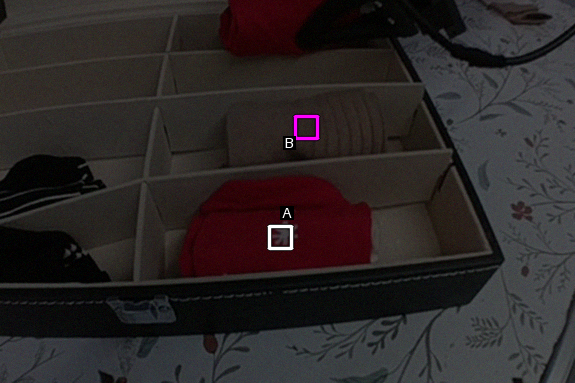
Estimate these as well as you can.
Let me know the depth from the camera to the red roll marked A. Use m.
0.196 metres.
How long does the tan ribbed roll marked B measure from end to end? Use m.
0.085 metres.
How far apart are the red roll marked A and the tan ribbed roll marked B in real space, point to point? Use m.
0.063 metres.
